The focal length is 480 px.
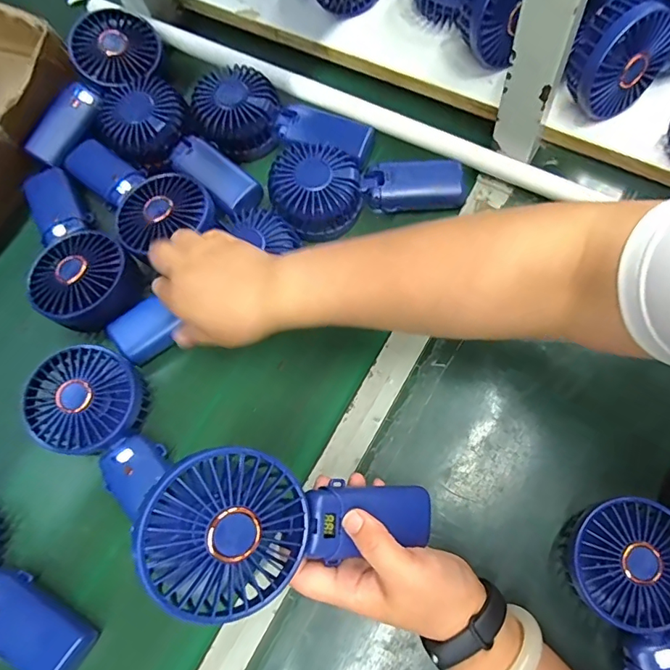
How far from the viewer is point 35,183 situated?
522 mm

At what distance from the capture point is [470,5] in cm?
45.7

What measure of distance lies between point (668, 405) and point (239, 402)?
1.229 feet

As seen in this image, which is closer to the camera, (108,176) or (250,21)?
(108,176)

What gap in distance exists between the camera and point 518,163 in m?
0.451

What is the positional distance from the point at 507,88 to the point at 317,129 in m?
0.192

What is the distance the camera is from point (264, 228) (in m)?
0.446

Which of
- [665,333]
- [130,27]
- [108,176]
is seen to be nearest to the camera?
[665,333]

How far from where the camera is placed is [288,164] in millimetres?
469

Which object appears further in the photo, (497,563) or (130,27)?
(130,27)

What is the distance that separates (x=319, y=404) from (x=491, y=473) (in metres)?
0.156

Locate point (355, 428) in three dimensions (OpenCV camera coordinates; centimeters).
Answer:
(1.9, 8.1, 40.3)

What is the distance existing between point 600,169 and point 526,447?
0.961ft

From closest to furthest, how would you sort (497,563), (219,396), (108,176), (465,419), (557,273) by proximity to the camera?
(557,273)
(497,563)
(465,419)
(219,396)
(108,176)

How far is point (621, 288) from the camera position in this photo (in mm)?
259

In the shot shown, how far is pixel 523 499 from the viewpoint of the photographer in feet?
1.157

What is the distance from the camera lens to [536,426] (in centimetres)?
37.5

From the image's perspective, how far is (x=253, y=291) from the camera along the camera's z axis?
362 mm

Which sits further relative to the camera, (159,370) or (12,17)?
(12,17)

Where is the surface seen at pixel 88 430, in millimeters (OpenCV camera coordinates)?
(-191, 79, 401)

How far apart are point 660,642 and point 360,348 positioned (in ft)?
1.018

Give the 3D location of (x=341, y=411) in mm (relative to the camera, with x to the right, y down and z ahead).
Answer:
(7, 68, 411)

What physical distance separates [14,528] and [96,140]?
14.58 inches
